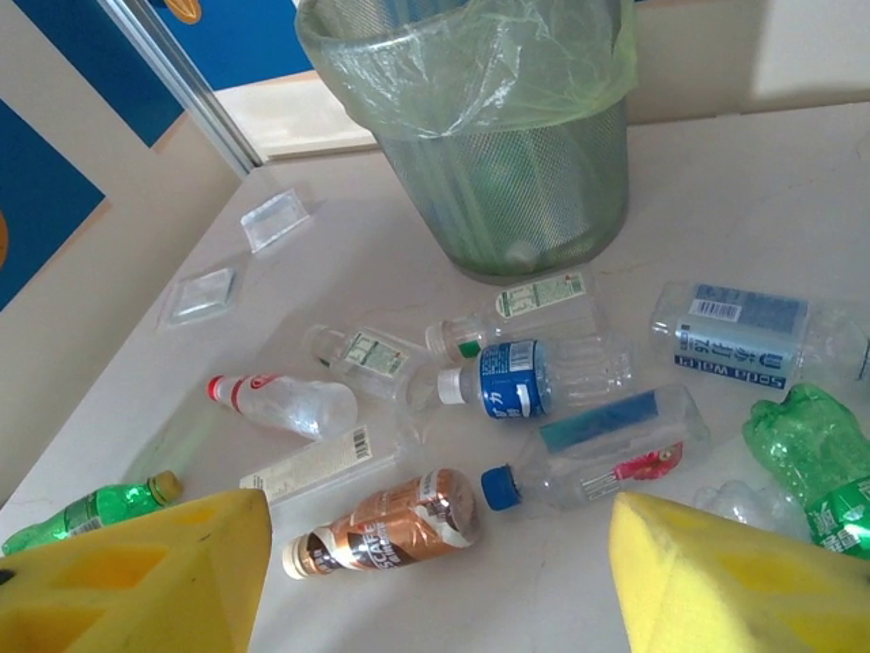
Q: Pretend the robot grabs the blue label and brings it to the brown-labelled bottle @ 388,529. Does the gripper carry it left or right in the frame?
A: Left
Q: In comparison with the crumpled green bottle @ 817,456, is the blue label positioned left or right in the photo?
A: Left
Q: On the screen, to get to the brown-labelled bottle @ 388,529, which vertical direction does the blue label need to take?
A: Down
